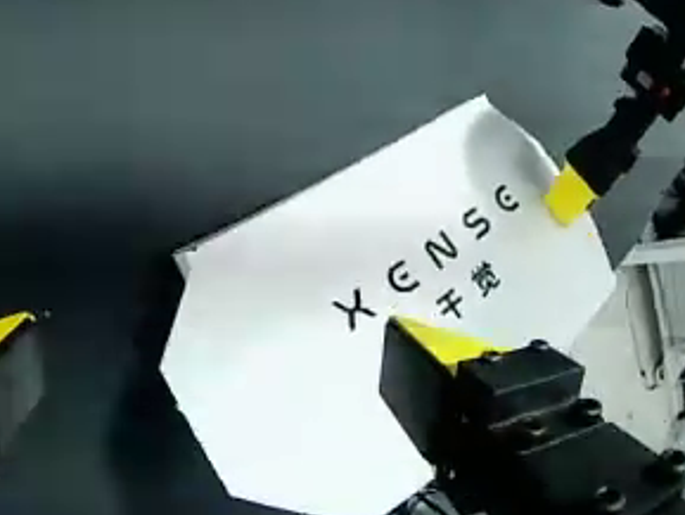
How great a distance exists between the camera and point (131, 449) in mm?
235

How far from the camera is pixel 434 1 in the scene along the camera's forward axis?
32.2cm

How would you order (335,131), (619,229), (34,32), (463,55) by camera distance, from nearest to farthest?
(34,32) < (335,131) < (463,55) < (619,229)

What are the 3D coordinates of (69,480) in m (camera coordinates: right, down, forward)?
(-0.132, 0.128, 0.221)

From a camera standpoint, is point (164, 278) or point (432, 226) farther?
point (432, 226)

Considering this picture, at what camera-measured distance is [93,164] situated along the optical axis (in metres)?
0.23

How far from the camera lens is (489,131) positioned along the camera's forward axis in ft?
0.98

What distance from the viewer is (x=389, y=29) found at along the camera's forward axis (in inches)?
11.96

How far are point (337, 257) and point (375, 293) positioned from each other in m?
0.03

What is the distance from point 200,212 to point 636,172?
15.96 inches

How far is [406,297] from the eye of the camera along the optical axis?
0.26 metres

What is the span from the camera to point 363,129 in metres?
0.29

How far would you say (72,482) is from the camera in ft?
0.73

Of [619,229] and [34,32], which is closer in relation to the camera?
[34,32]

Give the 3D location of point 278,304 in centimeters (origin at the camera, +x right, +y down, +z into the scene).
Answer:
(-2.8, 2.2, 22.8)

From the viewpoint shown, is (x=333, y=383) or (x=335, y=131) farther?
(x=335, y=131)

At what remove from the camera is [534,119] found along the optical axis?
0.36 m

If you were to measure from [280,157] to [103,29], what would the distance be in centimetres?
12.2

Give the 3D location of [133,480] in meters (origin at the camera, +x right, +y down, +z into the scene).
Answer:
(-0.101, 0.126, 0.236)

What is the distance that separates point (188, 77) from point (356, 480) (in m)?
0.23

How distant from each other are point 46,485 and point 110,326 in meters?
0.10

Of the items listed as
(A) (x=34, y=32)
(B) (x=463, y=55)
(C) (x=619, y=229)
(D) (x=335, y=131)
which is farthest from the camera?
(C) (x=619, y=229)

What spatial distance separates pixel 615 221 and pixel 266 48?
33.5 cm
